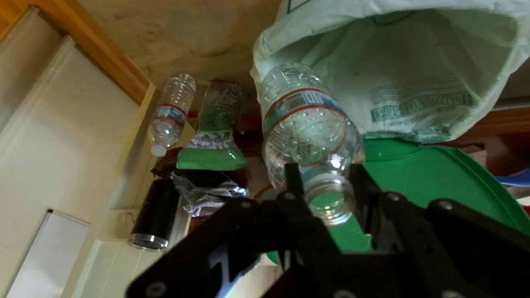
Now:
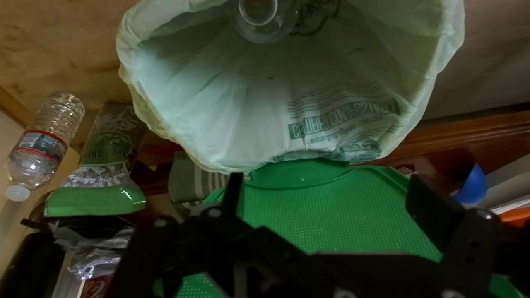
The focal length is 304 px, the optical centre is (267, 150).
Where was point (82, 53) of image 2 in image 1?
[199, 42]
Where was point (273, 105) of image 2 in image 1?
[359, 92]
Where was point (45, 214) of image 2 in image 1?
[177, 167]
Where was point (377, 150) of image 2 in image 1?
[447, 133]
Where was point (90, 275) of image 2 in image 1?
[197, 214]
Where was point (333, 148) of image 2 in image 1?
[408, 131]
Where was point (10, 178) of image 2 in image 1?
[154, 139]
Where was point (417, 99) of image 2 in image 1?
[488, 95]
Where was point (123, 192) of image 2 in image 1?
[230, 154]
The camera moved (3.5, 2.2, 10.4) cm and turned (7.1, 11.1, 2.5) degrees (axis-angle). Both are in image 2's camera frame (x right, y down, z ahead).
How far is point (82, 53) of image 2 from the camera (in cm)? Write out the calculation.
In image 1: (199, 42)
Lens distortion: small
Without the rotation = (199, 42) rotated by (-7.1, -11.1, -2.5) degrees = (133, 82)
Shift in x = 133 - 82 = 51 px
Pixels from centre = 133 - 267 = -134 px
Depth = (focal length · move right - pixels from centre · move ahead) / shift = (304 · 3.5 - (-134) · 10.4) / 51 = (1064 - (-1393.6)) / 51 = 2457.6 / 51 = 48.2 cm
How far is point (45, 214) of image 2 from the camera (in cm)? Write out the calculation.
In image 1: (177, 167)
Lens distortion: small
Without the rotation = (177, 167) rotated by (-7.1, -11.1, -2.5) degrees = (108, 214)
Shift in x = 108 - 45 = 63 px
Pixels from centre = 108 - 267 = -159 px
Depth = (focal length · move right - pixels from centre · move ahead) / shift = (304 · 3.5 - (-159) · 10.4) / 63 = (1064 - (-1653.6)) / 63 = 2717.6 / 63 = 43.1 cm
